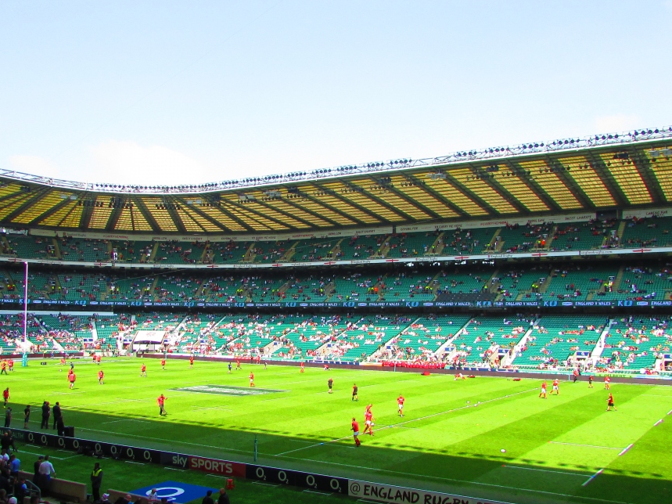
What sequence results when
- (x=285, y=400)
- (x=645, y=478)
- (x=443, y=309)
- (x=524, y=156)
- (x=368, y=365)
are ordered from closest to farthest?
(x=645, y=478) → (x=285, y=400) → (x=524, y=156) → (x=368, y=365) → (x=443, y=309)

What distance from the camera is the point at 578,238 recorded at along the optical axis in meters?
71.5

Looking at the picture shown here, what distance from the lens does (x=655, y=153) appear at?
52858mm

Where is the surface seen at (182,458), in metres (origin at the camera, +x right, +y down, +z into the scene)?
(-5.63, 7.58, 23.25)

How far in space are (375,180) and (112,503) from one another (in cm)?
5149

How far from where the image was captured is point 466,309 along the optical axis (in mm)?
76242

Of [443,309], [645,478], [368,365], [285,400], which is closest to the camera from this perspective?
[645,478]

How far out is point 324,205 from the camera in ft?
253

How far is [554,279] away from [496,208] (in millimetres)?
10327

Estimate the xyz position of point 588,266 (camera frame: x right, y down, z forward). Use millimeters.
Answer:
(28578, 1680, 73236)

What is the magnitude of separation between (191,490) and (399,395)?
987 inches

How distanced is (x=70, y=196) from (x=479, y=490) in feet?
228

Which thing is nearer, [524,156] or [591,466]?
[591,466]

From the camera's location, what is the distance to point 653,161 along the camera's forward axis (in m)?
54.8

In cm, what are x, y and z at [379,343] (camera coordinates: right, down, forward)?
(481, 1032, 7172)

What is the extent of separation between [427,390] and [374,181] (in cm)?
2646

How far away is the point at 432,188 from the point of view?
6727cm

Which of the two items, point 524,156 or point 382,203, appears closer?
point 524,156

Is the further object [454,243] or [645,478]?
[454,243]

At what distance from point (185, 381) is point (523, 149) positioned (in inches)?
1347

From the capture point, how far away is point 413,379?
5457 cm

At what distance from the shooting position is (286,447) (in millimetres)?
27224

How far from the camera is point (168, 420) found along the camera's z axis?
33104 millimetres
